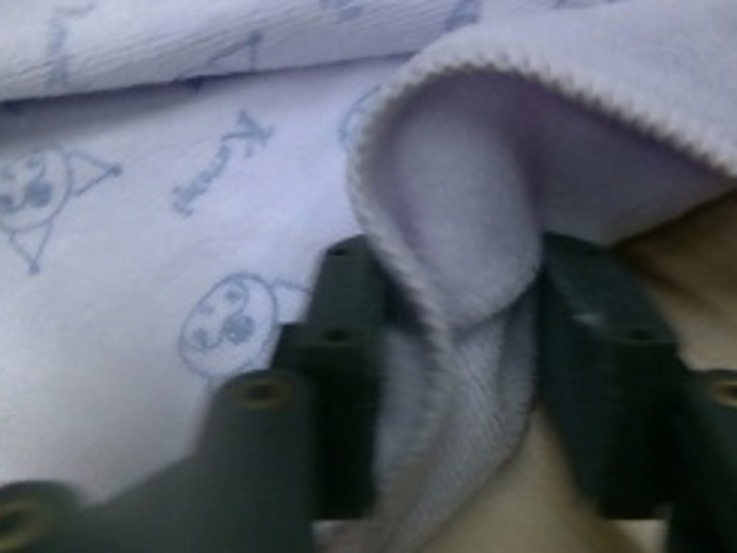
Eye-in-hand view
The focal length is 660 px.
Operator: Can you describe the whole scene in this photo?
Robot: A dark two-jawed gripper reaches in from the bottom of the view, with a fold of pale lilac-white fabric between its jaws. The fabric has a stitched edge and is printed with blue line-drawn animal faces and lettering. A tan surface shows at the lower right.
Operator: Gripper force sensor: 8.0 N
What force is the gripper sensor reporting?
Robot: 8.0 N
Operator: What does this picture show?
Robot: It shows a close-up of a dark gripper with a fold of pale printed cloth between its jaws.
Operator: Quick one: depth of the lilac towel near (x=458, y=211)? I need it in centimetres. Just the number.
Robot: 9.3
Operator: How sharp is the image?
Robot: It is rather soft and blurry throughout.
